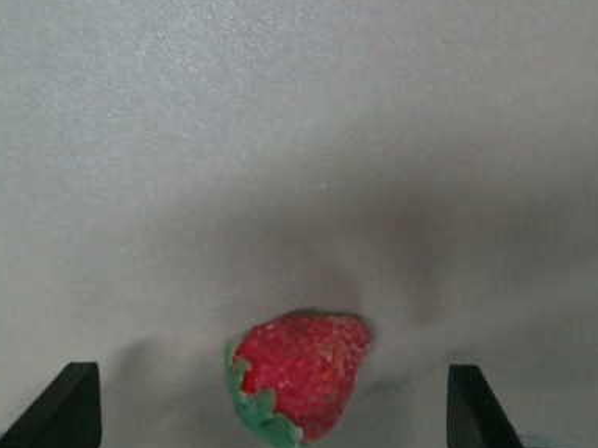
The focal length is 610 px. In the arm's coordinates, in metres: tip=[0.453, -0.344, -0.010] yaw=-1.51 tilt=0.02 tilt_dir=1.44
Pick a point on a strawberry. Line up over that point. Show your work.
Strawberry: pixel (292, 369)
Where the gripper would land: (274, 379)
Gap right in the image ≈ 0.006 m
Gap up in the image ≈ 0.014 m
Image right, in the arm's axes = (cos(yaw), sin(yaw)) = (cos(-1.51), sin(-1.51)) = (0.061, -0.998)
Image up, in the arm's axes = (-sin(yaw), cos(yaw)) = (0.998, 0.061)
Move = gap right × image right + gap up × image up = 0.006 × (0.061, -0.998) + 0.014 × (0.998, 0.061) = (0.014, -0.005) m
Goal = tip + move = (0.453, -0.344) + (0.014, -0.005) = (0.467, -0.349) m
Distance to move = √(0.014² + (-0.005)²) = 0.015 m
Lined up before moving (within 0.02 m)? 0.015 < 0.02, so yes
